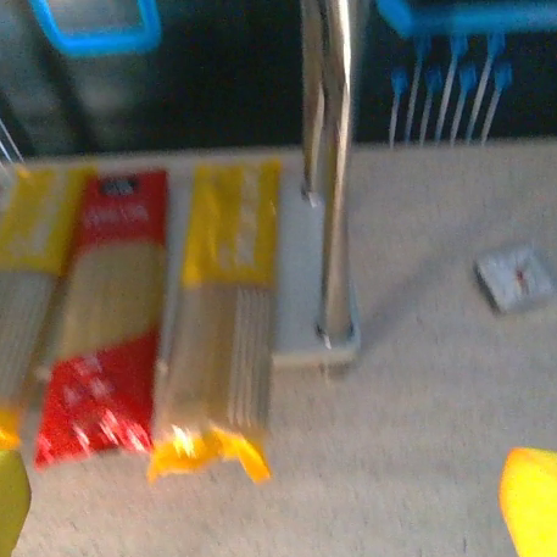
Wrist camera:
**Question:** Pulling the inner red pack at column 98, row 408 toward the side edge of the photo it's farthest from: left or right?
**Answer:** right

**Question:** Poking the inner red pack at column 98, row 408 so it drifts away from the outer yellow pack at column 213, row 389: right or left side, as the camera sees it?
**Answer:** right

